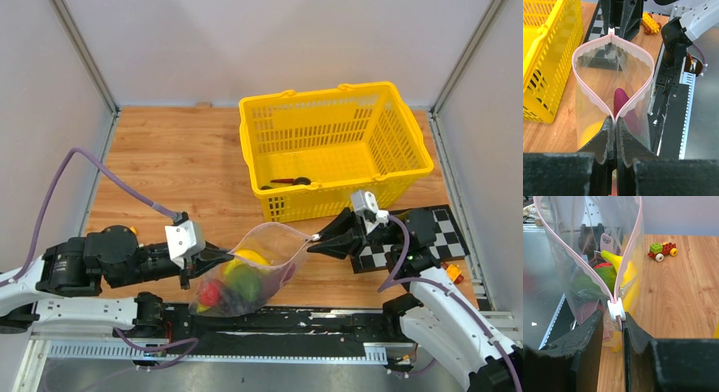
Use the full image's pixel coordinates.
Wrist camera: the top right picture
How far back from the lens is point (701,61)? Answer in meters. Roughly 0.602 m
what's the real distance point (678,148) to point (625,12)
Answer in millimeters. Roughly 357 mm
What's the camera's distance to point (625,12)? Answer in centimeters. Roughly 27.3 cm
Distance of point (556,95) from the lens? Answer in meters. Roughly 0.487 m
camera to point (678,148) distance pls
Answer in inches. Roughly 18.2 in
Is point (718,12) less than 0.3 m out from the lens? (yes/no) No
